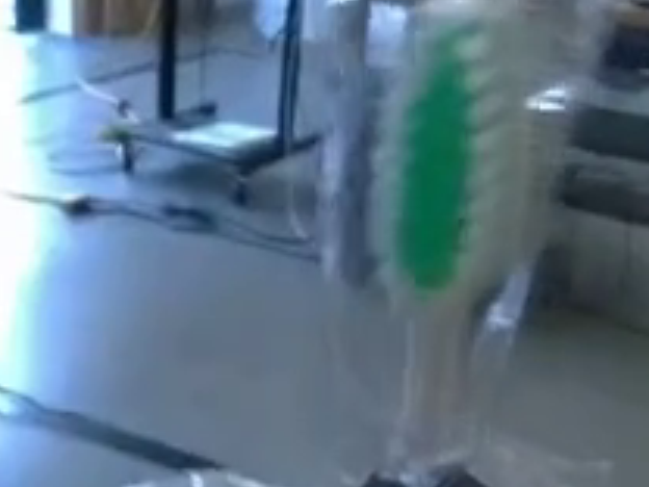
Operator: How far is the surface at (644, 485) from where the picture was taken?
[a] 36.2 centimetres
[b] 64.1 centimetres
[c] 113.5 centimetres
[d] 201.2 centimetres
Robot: d
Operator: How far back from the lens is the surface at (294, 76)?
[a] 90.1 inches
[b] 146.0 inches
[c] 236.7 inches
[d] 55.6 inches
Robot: b
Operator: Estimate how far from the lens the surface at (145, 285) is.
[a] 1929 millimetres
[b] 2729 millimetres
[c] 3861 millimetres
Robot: b
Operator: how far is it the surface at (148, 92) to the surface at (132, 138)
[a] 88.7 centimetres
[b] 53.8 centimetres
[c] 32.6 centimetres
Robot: a
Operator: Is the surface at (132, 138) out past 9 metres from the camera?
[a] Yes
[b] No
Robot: b
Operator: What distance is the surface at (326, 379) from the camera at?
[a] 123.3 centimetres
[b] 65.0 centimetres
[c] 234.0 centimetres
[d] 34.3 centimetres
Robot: c
